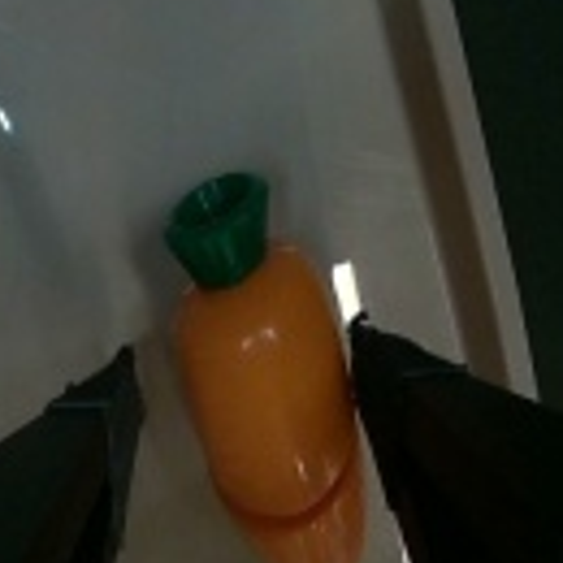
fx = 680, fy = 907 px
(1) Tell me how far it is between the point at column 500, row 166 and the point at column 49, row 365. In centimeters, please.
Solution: 11.2 cm
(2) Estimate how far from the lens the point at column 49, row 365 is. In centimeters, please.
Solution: 15.4 cm
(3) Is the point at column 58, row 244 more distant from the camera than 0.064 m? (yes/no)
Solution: yes
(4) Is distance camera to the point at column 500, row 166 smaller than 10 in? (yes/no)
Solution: yes
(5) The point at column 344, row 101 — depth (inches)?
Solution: 5.9 in
